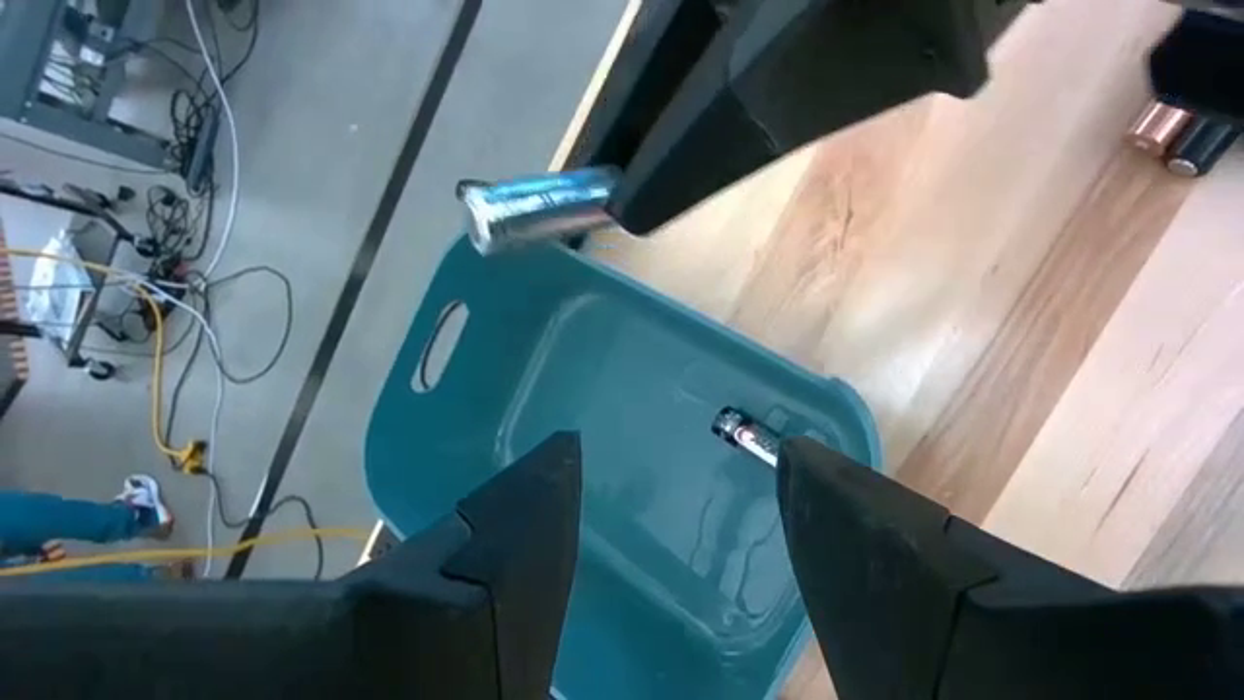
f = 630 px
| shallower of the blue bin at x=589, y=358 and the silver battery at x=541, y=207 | the silver battery |
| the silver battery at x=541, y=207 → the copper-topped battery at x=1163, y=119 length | 22 centimetres |
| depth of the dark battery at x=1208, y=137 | 21 centimetres |
